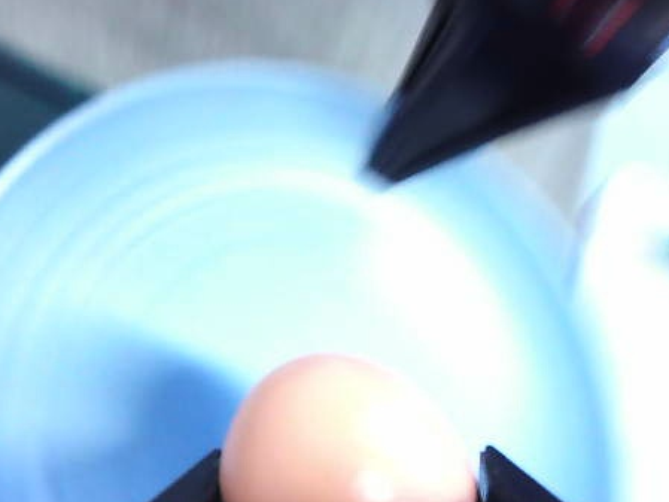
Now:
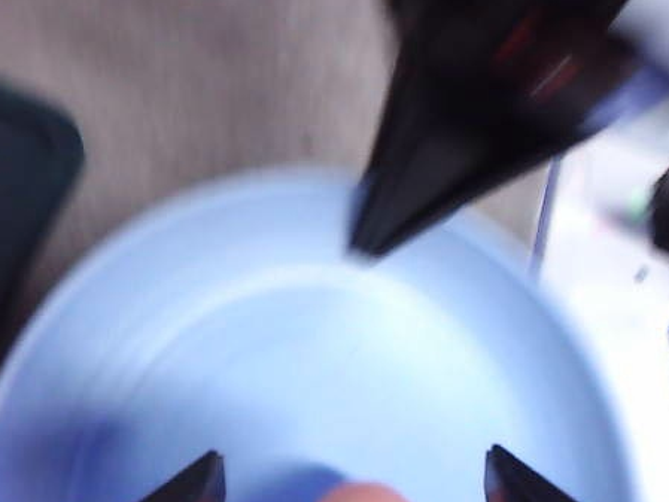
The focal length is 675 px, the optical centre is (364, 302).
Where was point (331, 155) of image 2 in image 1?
hidden
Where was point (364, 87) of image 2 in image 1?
hidden
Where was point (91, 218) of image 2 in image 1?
hidden
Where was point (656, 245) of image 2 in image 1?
out of view
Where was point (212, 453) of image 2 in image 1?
on the gripper
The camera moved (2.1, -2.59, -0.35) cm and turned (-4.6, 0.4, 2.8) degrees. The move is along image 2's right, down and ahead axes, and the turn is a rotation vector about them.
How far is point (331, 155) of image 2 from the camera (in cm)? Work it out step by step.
Match in image 1: hidden, so can't triangulate
Depth by eye ~ 35.3 cm
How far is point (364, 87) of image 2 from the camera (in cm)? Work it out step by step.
Match in image 1: hidden, so can't triangulate
Depth by eye ~ 37.6 cm
